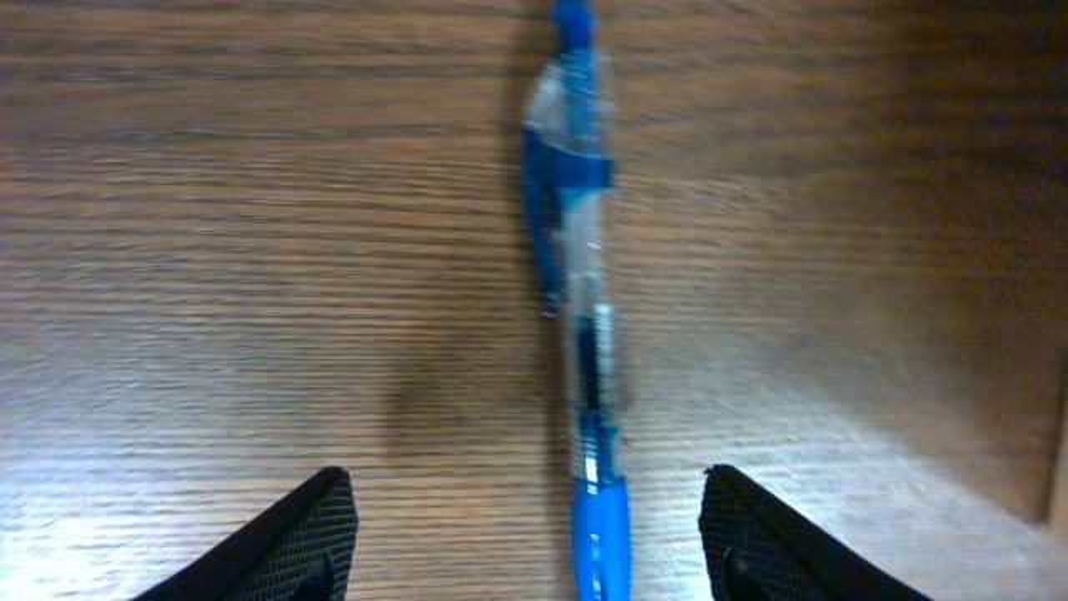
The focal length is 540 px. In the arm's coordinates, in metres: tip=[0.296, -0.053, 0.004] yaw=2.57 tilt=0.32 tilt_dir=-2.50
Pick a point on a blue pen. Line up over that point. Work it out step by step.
Blue pen: pixel (569, 166)
Spot straight below the gripper: (519, 448)
Offset right in the image ≈ 0.007 m
Offset up in the image ≈ 0.057 m
Image right, in the arm's axes = (cos(yaw), sin(yaw)) = (cos(2.57), sin(2.57)) = (-0.841, 0.541)
Image up, in the arm's axes = (-sin(yaw), cos(yaw)) = (-0.541, -0.841)
Move = offset right * image right + offset up * image up = 0.007 * (-0.841, 0.541) + 0.057 * (-0.541, -0.841) = (-0.037, -0.044) m
Goal = tip + move = (0.296, -0.053) + (-0.037, -0.044) = (0.259, -0.097) m
Distance to move = sqrt((-0.037)^2 + (-0.044)^2) = 0.057 m
Already lined up (within 0.02 m)? 0.057 >= 0.02, so no
